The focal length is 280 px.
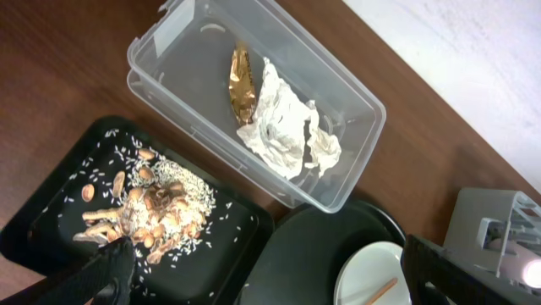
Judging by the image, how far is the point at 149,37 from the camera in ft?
0.986

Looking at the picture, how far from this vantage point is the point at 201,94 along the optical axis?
0.409 m

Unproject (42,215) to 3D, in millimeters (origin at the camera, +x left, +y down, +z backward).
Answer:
(273, 74, -324)

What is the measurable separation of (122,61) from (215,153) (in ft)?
0.592

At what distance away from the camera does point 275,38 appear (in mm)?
416

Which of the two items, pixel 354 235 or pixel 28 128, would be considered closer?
pixel 28 128

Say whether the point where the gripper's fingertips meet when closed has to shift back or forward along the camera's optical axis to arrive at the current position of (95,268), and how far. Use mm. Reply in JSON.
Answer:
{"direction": "back", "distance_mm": 21}

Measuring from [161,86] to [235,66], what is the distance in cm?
14.2

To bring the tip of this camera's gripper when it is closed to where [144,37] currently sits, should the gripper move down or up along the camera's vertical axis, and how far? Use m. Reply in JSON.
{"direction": "up", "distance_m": 0.159}

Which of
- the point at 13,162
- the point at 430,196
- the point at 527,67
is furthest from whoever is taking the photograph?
the point at 430,196

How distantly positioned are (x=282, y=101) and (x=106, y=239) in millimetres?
310

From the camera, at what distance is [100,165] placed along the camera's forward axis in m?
0.351

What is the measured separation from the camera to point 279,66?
18.21 inches

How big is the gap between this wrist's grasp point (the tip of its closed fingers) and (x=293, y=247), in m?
0.371

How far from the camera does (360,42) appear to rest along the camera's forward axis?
54.6 centimetres

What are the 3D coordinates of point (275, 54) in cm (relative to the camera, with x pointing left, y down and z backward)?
(-0.6, -16.2, -45.2)

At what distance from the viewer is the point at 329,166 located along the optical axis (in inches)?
17.35

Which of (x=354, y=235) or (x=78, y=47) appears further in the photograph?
(x=354, y=235)

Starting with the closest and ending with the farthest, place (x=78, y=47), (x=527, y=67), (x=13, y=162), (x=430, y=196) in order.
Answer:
(x=13, y=162) → (x=78, y=47) → (x=527, y=67) → (x=430, y=196)

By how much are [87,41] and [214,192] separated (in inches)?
10.48

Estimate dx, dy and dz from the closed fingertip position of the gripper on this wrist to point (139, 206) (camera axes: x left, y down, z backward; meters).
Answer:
(0.172, 0.036, -0.264)

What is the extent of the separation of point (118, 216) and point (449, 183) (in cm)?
64.3

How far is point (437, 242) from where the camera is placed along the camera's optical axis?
0.571 meters

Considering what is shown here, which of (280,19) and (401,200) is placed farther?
(401,200)

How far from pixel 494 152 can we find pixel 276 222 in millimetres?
605

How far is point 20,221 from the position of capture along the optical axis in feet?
1.023

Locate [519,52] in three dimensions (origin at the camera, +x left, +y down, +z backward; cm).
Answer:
(-41.8, -17.0, -45.8)
